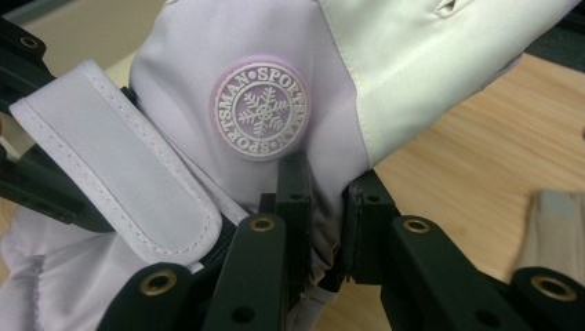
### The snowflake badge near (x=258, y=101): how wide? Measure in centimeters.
2.7 cm

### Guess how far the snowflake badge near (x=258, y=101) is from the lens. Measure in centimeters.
8.1 cm

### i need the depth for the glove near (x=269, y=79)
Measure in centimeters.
8.0 cm

